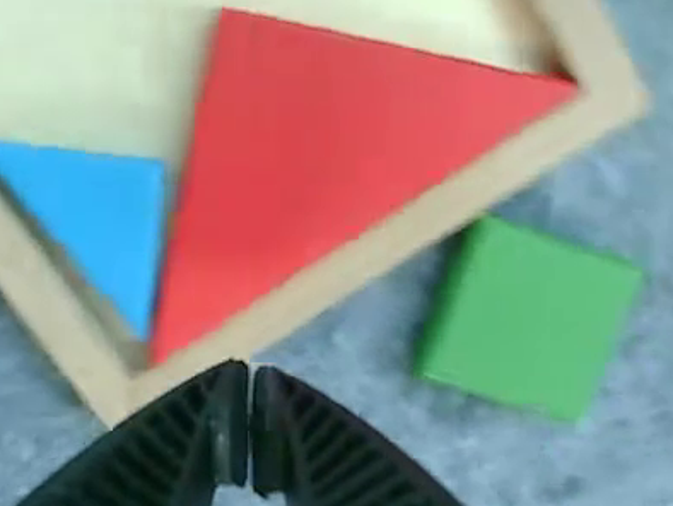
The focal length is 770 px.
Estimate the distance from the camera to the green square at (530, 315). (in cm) 15.2 cm from the camera.
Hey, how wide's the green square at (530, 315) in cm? Looks like 3.7 cm.
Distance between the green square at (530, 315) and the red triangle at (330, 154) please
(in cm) Just about 5.1 cm.
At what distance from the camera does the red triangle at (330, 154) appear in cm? Its depth is about 14.3 cm.
